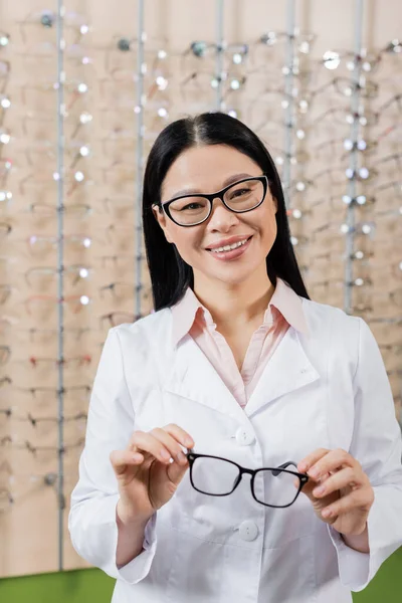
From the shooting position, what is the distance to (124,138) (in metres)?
2.19

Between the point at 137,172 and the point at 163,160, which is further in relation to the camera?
the point at 137,172

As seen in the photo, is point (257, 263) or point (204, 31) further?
point (204, 31)

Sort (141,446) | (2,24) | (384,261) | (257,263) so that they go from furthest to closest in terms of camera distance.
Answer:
1. (384,261)
2. (2,24)
3. (257,263)
4. (141,446)

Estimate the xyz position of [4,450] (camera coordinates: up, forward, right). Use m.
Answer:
(-0.49, 2.18, -0.65)

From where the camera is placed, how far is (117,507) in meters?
0.92

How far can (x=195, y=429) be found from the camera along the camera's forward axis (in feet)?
3.20

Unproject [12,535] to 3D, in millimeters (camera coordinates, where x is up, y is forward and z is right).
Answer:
(-787, 2230, -635)

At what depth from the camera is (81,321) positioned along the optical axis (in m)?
2.21

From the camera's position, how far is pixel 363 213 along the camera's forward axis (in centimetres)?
240

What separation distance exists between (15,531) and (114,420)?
1460 millimetres

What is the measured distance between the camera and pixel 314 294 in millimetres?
2398

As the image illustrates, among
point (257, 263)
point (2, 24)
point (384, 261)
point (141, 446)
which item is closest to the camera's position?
point (141, 446)

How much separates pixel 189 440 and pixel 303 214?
165cm

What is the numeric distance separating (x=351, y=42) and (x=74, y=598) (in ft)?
7.15

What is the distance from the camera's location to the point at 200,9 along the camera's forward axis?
221cm

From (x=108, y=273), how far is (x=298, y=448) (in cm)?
138

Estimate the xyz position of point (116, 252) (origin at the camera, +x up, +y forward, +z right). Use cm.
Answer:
(16, 222, -29)

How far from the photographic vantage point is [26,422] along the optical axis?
7.20ft

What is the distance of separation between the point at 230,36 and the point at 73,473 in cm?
157

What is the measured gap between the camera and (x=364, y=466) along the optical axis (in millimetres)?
989

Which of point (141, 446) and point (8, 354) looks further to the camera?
point (8, 354)

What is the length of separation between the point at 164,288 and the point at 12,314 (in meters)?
1.15
